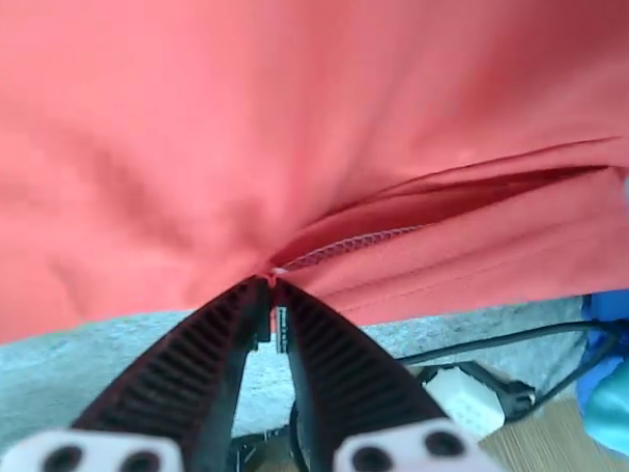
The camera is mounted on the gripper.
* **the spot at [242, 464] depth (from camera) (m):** 0.283
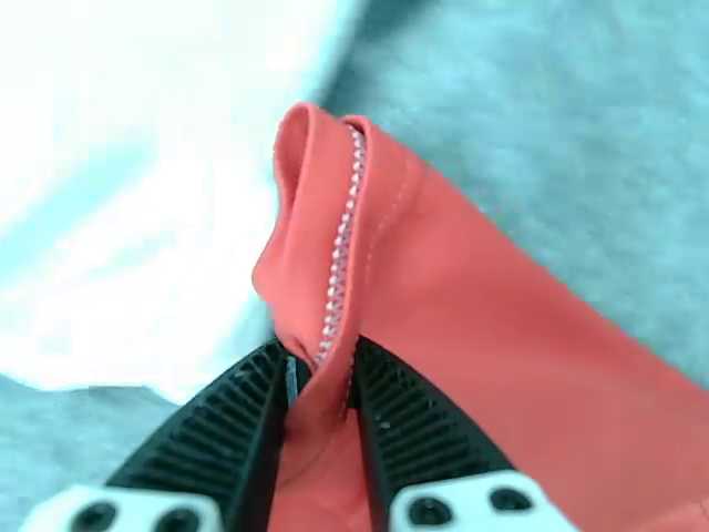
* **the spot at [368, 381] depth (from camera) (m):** 0.108
